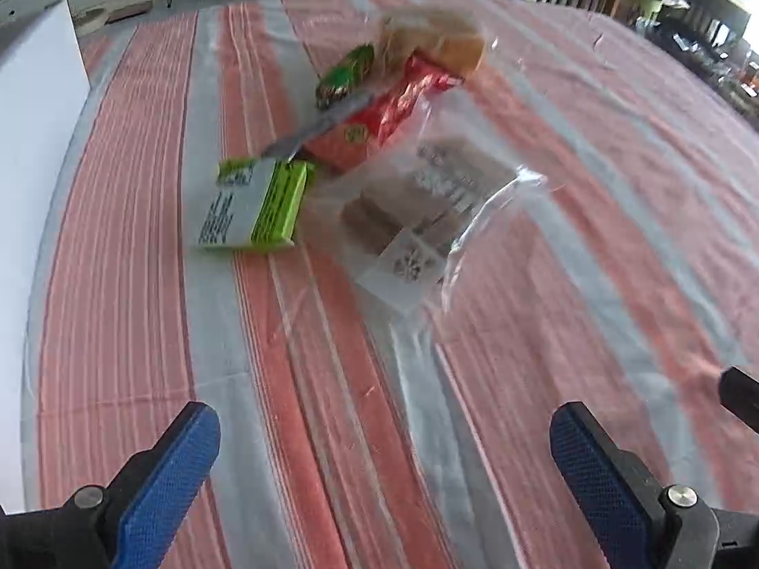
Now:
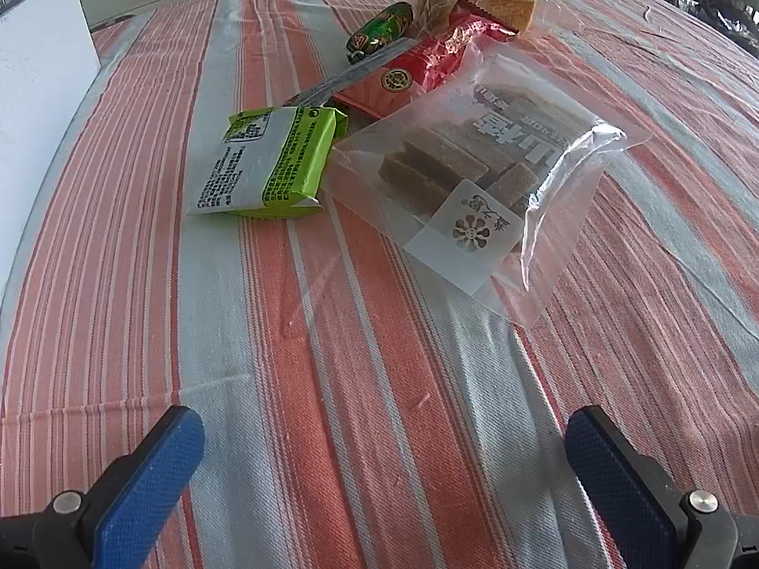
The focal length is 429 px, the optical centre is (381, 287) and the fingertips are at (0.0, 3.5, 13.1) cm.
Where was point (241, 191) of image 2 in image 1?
[233, 232]
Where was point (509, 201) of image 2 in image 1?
[437, 244]
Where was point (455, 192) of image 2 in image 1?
[396, 238]
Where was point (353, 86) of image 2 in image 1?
[320, 138]
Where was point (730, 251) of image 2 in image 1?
[629, 278]
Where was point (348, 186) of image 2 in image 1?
[315, 228]
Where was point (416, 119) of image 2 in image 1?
[369, 175]
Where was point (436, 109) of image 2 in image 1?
[385, 167]
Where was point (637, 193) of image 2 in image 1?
[549, 230]
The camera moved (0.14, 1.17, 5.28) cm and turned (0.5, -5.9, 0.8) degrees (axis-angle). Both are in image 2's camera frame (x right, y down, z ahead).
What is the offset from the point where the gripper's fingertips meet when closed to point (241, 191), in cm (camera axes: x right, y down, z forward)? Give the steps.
Same point in image 1: (233, 232)
Lens distortion: small
With the camera's turn undone = (233, 232) rotated by (-0.5, 5.9, -0.8) degrees = (280, 239)
Disparity in y = 239 - 191 = 48 px
Pixels from centre = 239 - 287 = -48 px
Depth = (focal length × move down - pixels from centre × move ahead) / disparity = (429 × 1.17 - (-48) × 5.28) / 48 = (501.93 - (-253.44)) / 48 = 755.37 / 48 = 15.7 cm
Right of the camera ≈ -5.4 cm
Down from the camera ≈ -3.7 cm
From the fingertips = (right, down, depth) - fingertips = (-5.4, -3.7, 15.7) - (0.0, 3.5, 13.1) = (-5.4, -7.2, 2.6) cm
Would closing now pinch that exact spot? no
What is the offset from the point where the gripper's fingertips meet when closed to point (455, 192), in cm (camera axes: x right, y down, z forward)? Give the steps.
Same point in image 1: (396, 238)
Lens distortion: small
With the camera's turn undone = (396, 238) rotated by (-0.5, 5.9, -0.8) degrees = (440, 241)
Disparity in y = 241 - 192 = 49 px
Pixels from centre = 241 - 287 = -46 px
Depth = (focal length × move down - pixels from centre × move ahead) / disparity = (429 × 1.17 - (-46) × 5.28) / 49 = (501.93 - (-242.88)) / 49 = 744.81 / 49 = 15.2 cm
Right of the camera ≈ 2.7 cm
Down from the camera ≈ -3.5 cm
From the fingertips = (right, down, depth) - fingertips = (2.7, -3.5, 15.2) - (0.0, 3.5, 13.1) = (2.7, -7.0, 2.1) cm
Would closing now pinch that exact spot? no
